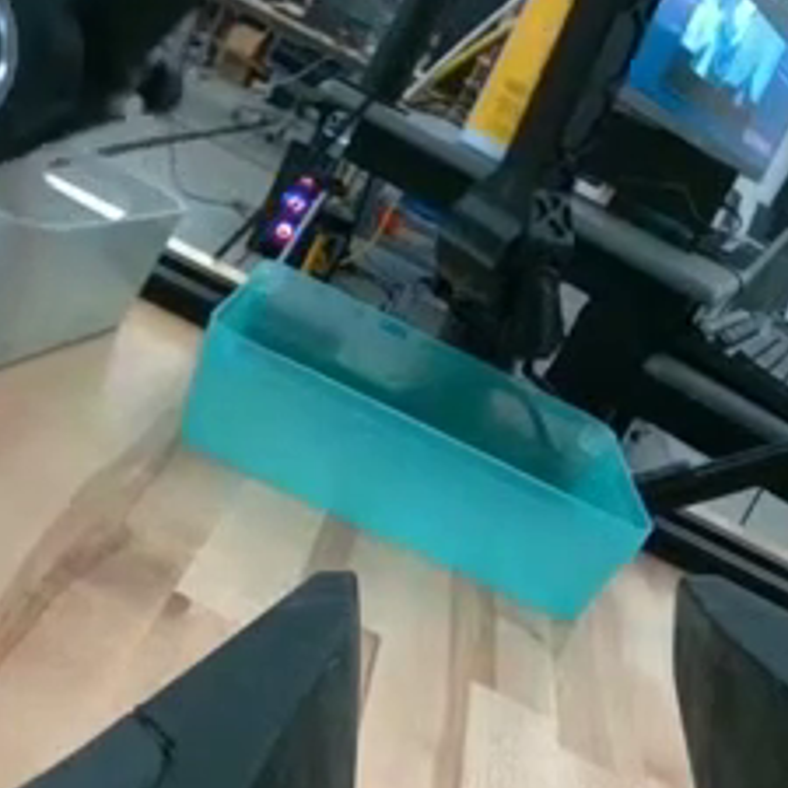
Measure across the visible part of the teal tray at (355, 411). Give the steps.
True size ~ 23.6 cm
Edges: (209, 340), (632, 551)
Apparent size = sqrt((632 - 209)**2 + (551 - 340)**2) = 473 px
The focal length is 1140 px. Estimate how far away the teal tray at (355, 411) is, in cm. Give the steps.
Depth = focal length * true size / apparent size = 1140 * 23.6 / 473 = 56.9 cm
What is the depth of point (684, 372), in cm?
96.5
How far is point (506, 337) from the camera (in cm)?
74.6
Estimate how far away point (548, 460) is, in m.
0.697
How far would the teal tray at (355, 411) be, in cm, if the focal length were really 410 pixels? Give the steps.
Depth = focal length * true size / apparent size = 410 * 23.6 / 473 = 20.5 cm
